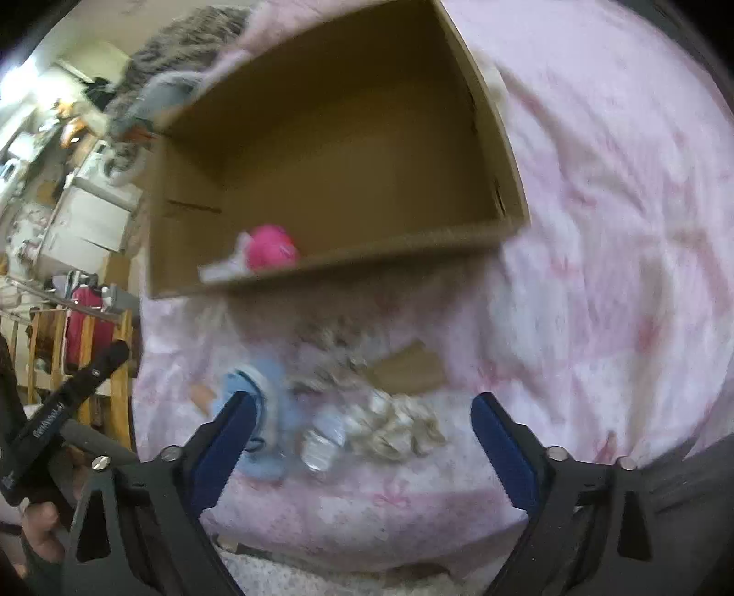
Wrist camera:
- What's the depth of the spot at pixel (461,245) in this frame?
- 15.9 cm
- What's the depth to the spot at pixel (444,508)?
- 13.3 cm
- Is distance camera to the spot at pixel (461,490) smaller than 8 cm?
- no
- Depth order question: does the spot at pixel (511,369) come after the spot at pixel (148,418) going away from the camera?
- no
